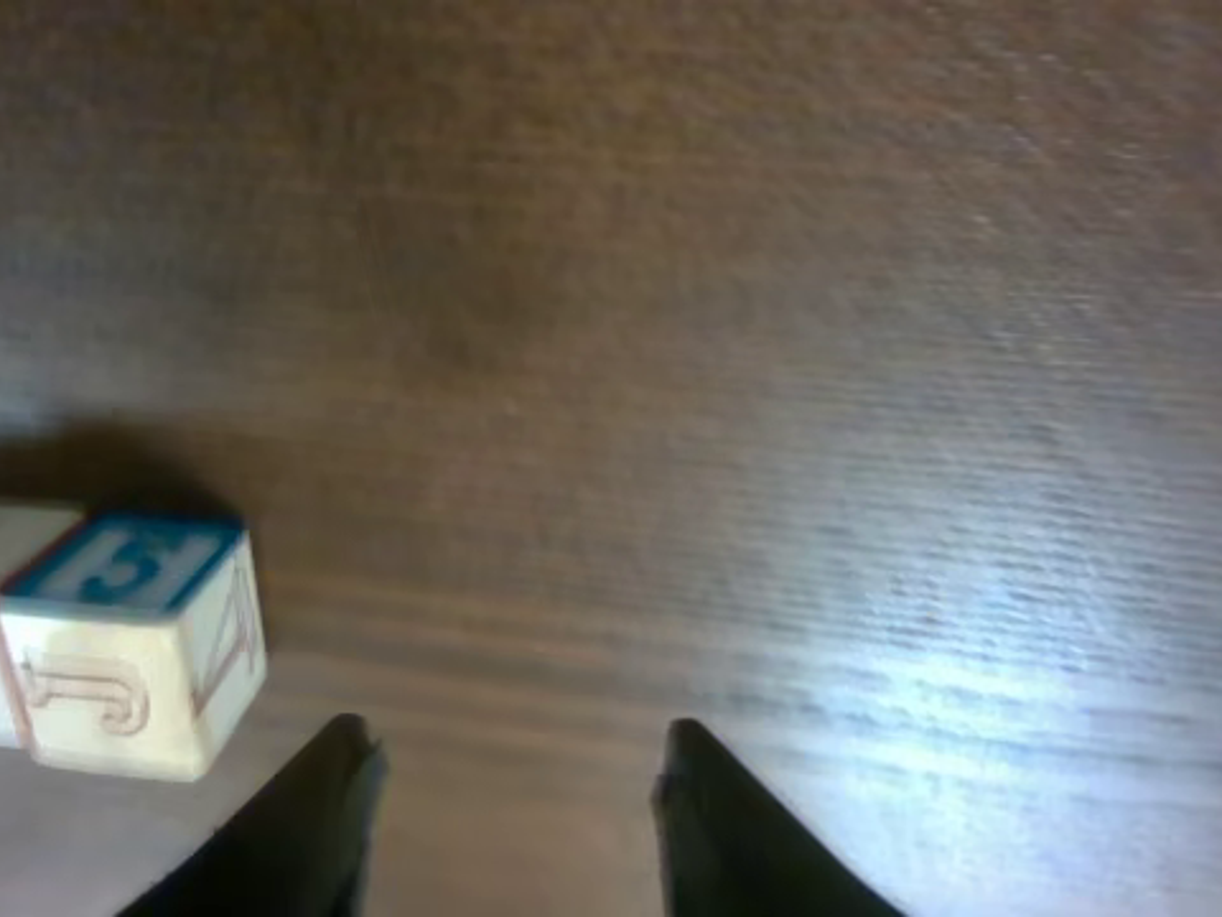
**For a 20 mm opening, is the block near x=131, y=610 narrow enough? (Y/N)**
N

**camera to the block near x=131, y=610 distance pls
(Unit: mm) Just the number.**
123

